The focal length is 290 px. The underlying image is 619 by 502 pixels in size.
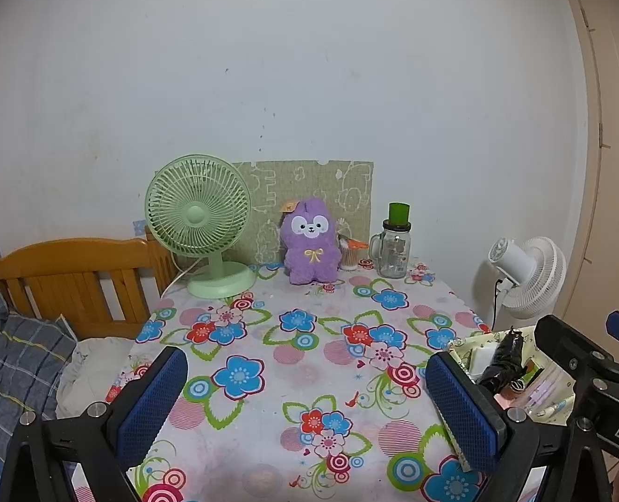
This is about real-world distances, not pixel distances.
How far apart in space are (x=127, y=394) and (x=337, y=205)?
75.5 cm

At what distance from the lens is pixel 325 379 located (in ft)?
1.334

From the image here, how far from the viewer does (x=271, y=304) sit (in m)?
0.610

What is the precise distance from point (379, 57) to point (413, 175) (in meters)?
0.360

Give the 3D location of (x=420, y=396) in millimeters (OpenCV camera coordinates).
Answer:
(165, 213, 363)

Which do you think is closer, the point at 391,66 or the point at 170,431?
the point at 170,431

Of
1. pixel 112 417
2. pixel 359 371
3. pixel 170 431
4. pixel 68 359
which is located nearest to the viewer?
pixel 112 417

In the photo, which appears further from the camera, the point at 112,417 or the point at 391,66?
the point at 391,66

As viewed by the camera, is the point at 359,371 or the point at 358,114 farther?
the point at 358,114

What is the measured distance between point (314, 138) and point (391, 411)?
0.646 metres

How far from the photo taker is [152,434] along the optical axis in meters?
0.070

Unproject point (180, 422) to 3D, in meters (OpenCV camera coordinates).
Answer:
(-0.177, 0.234, 0.314)

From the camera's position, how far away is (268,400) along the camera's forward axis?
367 mm

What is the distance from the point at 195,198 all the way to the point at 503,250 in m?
0.852

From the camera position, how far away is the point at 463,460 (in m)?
0.238

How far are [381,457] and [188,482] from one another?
23.4cm

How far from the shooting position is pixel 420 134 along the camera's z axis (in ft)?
2.419

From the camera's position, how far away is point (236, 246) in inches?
31.34

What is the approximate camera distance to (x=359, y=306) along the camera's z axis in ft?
1.982

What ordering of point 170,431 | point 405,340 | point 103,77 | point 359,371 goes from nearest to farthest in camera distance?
point 170,431 → point 359,371 → point 405,340 → point 103,77

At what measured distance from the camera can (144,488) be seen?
20.7cm

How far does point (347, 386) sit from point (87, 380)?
1.789ft

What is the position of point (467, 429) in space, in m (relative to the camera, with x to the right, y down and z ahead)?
(0.051, 0.056, 0.069)
